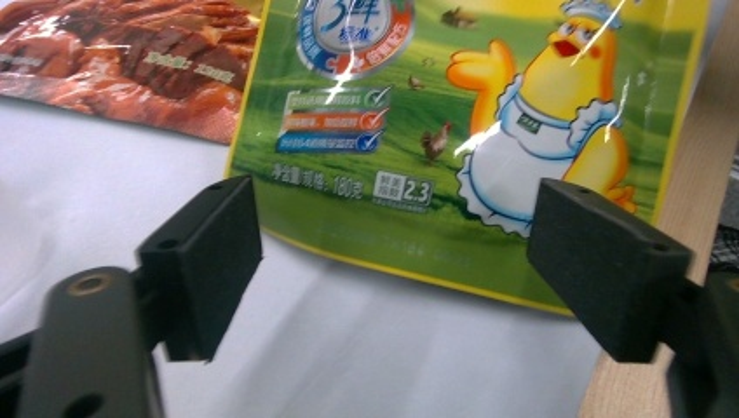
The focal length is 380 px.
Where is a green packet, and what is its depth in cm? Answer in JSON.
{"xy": [424, 103], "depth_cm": 14.2}
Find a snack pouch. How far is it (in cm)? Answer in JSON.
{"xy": [140, 61], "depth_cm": 18.2}
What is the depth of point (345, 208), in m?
0.137
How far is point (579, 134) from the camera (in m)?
0.139
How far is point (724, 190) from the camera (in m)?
0.183
